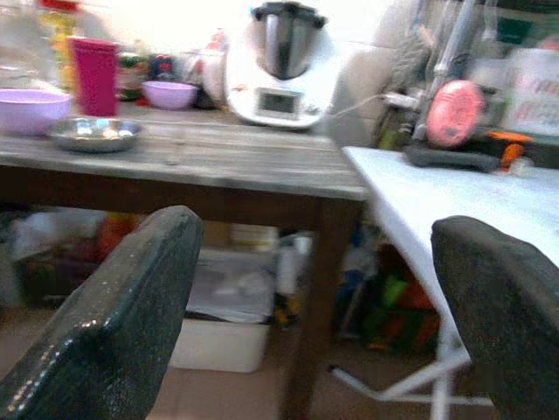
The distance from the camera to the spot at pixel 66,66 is 1046 mm.
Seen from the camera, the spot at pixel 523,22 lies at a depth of 982 mm.
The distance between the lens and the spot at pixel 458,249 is 86 mm.
